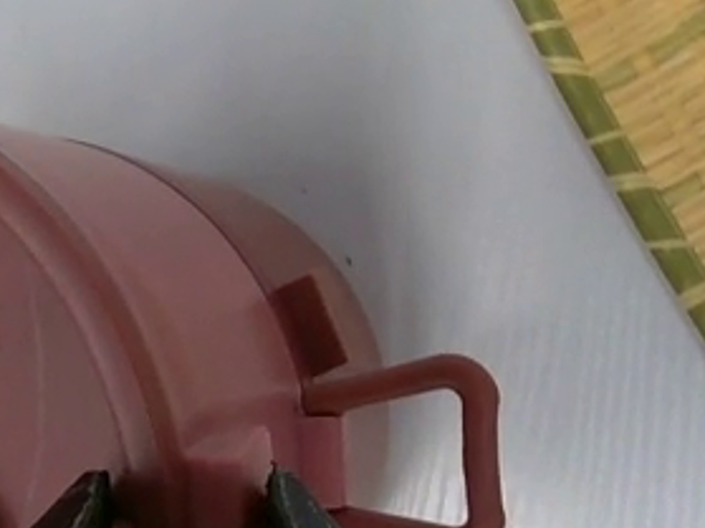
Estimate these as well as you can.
the surface at (445,349) distance from lens (millimeters): 292
the surface at (299,84) distance from lens (millimeters): 305
the surface at (289,84) distance from lens (millimeters): 306
the surface at (675,54) distance from lens (millimeters): 272
the surface at (516,306) distance from lens (millimeters): 288
the surface at (99,296) distance from lens (millimeters): 138
